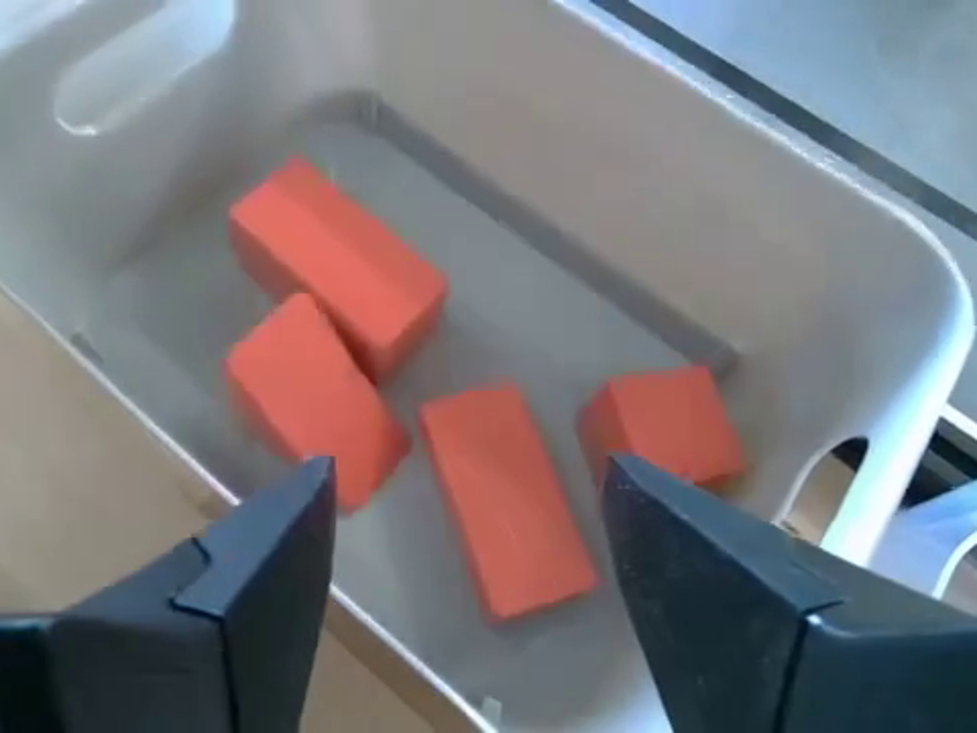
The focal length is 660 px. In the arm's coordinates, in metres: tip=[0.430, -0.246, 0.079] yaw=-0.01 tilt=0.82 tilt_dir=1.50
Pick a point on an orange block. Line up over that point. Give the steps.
Orange block: at (530, 560)
Spot straight below the gripper: (429, 572)
Offset right in the image ~ 0.024 m
Offset up in the image ~ -0.001 m
Image right, in the arm's axes = (cos(yaw), sin(yaw)) = (cos(-0.01), sin(-0.01)) = (1.000, -0.010)
Image up, in the arm's axes = (-sin(yaw), cos(yaw)) = (0.010, 1.000)
Move = offset right * image right + offset up * image up = 0.024 * (1.000, -0.010) + (-0.001) * (0.010, 1.000) = (0.024, -0.001) m
Goal = tip + move = (0.430, -0.246) + (0.024, -0.001) = (0.454, -0.247) m
Length of the move = sqrt(0.024**2 + (-0.001)**2) = 0.024 m
Lined up to begin with (within 0.02 m)? 0.024 >= 0.02, so no
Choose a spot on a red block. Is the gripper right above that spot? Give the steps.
Red block: at (312, 406)
Spot straight below the gripper: (429, 572)
Offset right in the image ~ -0.033 m
Offset up in the image ~ 0.035 m
Image right, in the arm's axes = (cos(yaw), sin(yaw)) = (cos(-0.01), sin(-0.01)) = (1.000, -0.010)
Image up, in the arm's axes = (-sin(yaw), cos(yaw)) = (0.010, 1.000)
Move = offset right * image right + offset up * image up = -0.033 * (1.000, -0.010) + 0.035 * (0.010, 1.000) = (-0.033, 0.035) m
Goal = tip + move = (0.430, -0.246) + (-0.033, 0.035) = (0.397, -0.211) m
Length of the move = sqrt((-0.033)**2 + 0.035**2) = 0.048 m
Lined up (within 0.02 m)? 0.048 >= 0.02, so no
